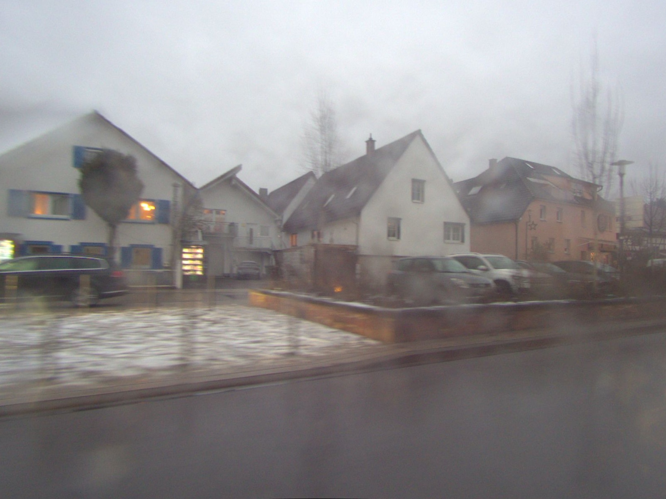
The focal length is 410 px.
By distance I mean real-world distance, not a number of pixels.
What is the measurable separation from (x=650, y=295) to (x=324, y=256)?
8.22 metres

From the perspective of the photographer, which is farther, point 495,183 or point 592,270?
point 495,183

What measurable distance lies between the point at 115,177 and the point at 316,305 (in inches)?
522

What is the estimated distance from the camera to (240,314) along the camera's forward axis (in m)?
9.11

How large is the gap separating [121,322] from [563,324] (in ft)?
29.2

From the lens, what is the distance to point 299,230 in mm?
33035

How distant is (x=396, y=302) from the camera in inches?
280

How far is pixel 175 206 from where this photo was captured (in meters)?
20.4

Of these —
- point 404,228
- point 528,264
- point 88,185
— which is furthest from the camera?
point 404,228

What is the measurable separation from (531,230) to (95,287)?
33061mm

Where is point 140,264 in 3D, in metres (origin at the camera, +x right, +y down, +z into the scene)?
(-9.45, 0.70, 19.84)

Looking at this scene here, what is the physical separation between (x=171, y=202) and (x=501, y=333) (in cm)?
1755

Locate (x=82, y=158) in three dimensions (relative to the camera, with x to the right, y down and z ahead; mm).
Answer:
(-11761, -4108, 18916)

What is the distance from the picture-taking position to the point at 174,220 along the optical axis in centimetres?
2040

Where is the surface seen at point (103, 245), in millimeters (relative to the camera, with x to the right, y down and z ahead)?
(-10860, -168, 19071)

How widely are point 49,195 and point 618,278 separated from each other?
2213 centimetres

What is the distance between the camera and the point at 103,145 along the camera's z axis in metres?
18.5

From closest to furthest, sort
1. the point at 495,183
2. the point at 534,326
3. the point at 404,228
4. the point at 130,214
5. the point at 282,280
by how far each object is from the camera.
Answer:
1. the point at 534,326
2. the point at 282,280
3. the point at 130,214
4. the point at 404,228
5. the point at 495,183

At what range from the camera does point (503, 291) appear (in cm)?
882

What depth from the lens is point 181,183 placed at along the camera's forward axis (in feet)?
68.3

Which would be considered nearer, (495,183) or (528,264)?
(528,264)

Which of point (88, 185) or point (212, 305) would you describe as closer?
point (212, 305)

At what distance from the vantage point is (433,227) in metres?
26.5
